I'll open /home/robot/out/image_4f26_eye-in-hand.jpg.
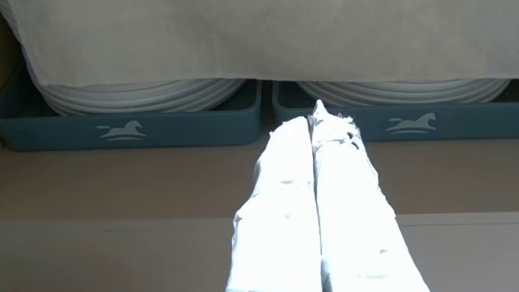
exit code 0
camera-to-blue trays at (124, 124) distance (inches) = 17
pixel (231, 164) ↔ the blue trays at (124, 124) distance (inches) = 4
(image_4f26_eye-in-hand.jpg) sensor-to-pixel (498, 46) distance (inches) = 15
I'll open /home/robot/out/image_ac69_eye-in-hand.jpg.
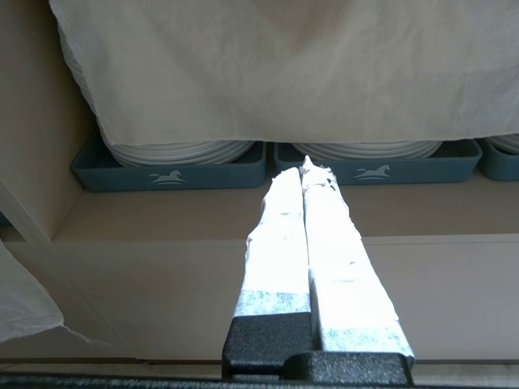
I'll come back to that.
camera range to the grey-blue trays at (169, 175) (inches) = 18
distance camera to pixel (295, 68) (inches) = 13
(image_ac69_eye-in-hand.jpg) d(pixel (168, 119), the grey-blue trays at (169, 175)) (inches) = 3
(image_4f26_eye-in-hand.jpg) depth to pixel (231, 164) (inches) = 17
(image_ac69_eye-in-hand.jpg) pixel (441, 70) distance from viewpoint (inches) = 13
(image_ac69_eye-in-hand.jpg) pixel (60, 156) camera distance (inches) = 17
